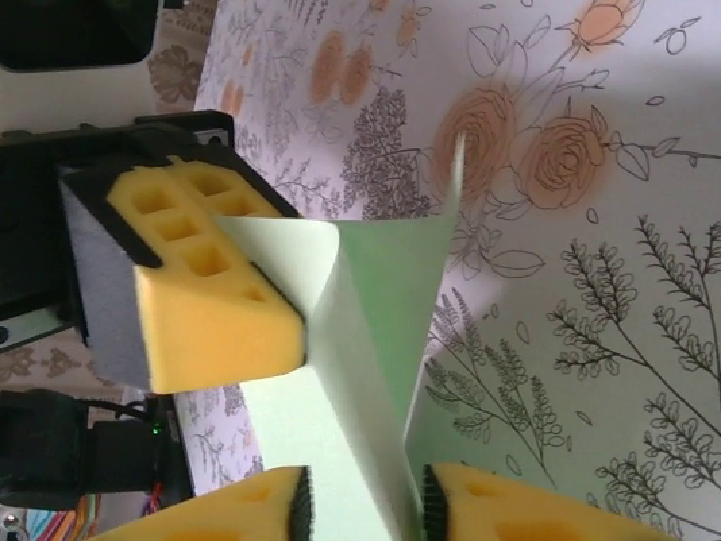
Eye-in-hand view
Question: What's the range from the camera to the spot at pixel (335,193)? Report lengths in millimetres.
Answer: 265 mm.

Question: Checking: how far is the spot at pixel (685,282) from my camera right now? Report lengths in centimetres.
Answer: 11.2 cm.

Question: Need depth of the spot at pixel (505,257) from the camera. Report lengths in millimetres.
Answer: 159 mm.

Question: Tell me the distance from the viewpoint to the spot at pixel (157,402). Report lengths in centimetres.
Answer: 51.6 cm.

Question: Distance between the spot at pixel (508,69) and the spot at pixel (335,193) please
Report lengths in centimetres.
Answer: 11.5 cm.

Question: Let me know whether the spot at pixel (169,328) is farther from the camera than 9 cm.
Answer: Yes.

